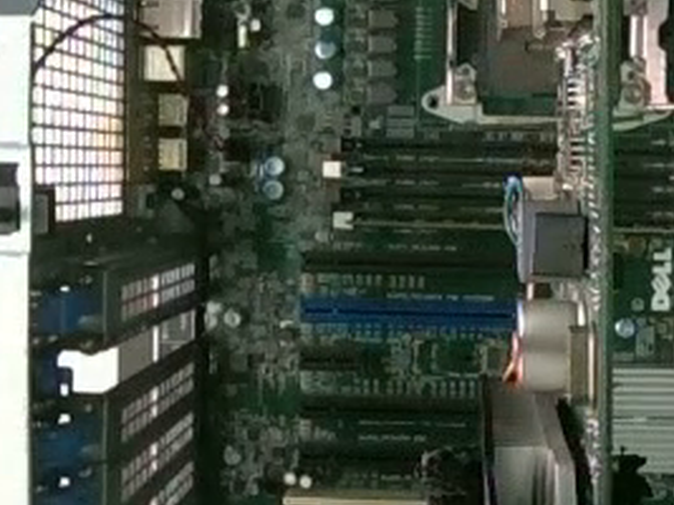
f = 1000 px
Please tell me the depth of pixel column 342, row 200 as seen from the camera. Reply in plain English. Estimated at 0.41 metres.
Does the camera see pixel column 56, row 488 at a greater distance than pixel column 498, row 175? Return a boolean. false
Looking at this photo, what's the depth of pixel column 281, row 301? Reply in plain English. Looks like 0.43 metres.
the depth at pixel column 354, row 84? Reply in plain English. Its depth is about 0.41 metres.
